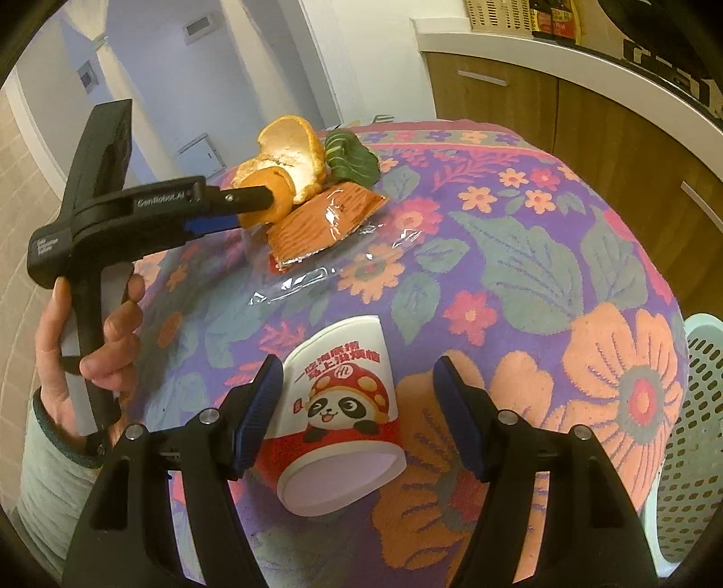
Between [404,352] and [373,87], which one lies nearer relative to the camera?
[404,352]

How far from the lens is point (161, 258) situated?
288 millimetres

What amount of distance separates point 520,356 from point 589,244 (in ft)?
0.319

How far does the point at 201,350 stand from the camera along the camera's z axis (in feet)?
0.580

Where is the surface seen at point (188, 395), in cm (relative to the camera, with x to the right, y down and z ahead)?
(-11.9, 7.0, 15.7)

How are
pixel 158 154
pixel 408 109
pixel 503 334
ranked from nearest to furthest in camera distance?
pixel 503 334 → pixel 408 109 → pixel 158 154

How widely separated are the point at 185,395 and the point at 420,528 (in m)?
0.168

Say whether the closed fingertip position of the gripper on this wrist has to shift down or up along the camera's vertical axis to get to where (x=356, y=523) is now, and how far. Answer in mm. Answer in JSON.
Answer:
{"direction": "down", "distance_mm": 65}

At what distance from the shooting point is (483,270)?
0.488 feet

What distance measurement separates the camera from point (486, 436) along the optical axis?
0.222 ft

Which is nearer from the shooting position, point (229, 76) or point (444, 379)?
point (444, 379)

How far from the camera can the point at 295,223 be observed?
0.599 feet

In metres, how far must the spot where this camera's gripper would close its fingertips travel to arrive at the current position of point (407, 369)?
0.022

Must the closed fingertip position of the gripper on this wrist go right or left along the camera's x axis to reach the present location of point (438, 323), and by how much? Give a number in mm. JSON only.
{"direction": "right", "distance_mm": 39}

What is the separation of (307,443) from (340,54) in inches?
26.86

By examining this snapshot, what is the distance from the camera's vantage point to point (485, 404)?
0.080 meters

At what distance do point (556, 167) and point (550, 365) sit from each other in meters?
0.184

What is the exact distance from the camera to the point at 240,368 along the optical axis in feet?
0.519

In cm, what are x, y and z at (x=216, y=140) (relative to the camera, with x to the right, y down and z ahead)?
(-103.5, -110.4, 159.1)

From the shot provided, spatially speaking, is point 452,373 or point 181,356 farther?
point 181,356

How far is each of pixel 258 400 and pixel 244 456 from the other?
22 mm

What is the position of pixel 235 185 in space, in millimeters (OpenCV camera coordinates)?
(-116, -102, 227)

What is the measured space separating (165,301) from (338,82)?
1.873 feet

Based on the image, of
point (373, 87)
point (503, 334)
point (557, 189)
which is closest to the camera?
point (503, 334)

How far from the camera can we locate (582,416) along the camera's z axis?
0.087m

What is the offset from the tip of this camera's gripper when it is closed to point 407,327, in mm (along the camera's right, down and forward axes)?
(24, -19, 14)

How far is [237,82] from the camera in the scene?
4.384 ft
